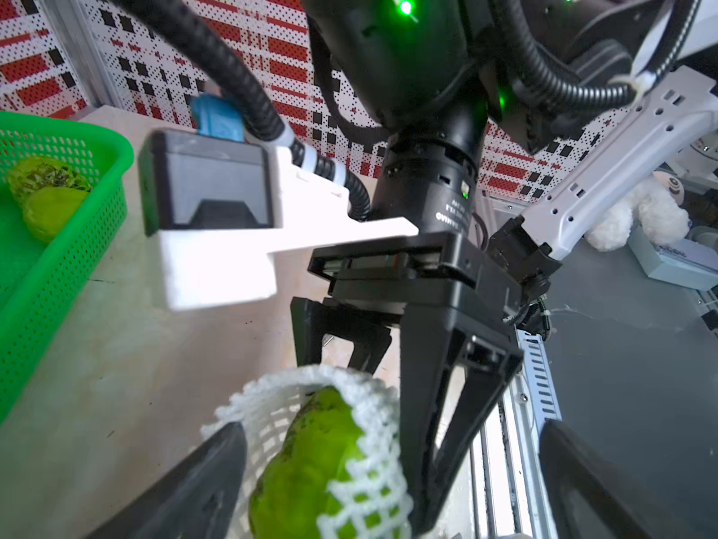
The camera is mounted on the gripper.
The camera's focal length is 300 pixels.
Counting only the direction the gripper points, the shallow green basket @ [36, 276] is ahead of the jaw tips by 7 inches.
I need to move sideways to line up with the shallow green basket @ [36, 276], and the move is 12 inches to the left.
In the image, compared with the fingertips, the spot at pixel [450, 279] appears higher.
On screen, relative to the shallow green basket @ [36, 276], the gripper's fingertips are lower.
